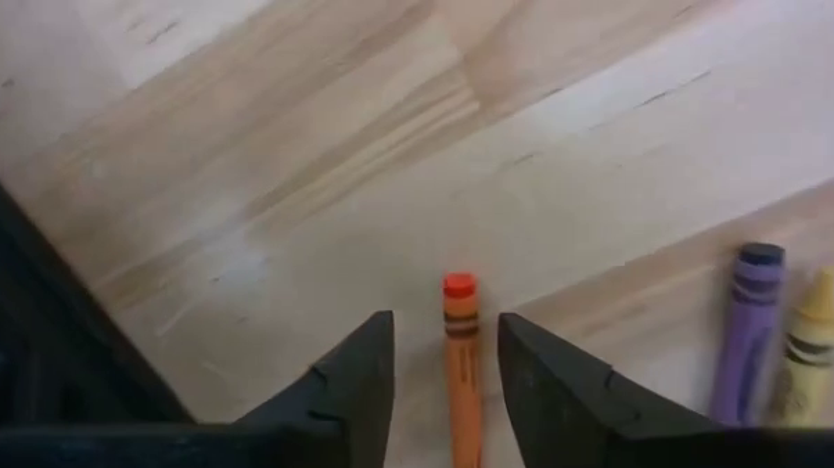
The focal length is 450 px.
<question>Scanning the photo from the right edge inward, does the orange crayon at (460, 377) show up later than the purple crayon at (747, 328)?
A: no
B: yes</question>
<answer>B: yes</answer>
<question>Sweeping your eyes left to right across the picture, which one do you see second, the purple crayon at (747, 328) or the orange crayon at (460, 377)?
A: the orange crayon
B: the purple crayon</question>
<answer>B: the purple crayon</answer>
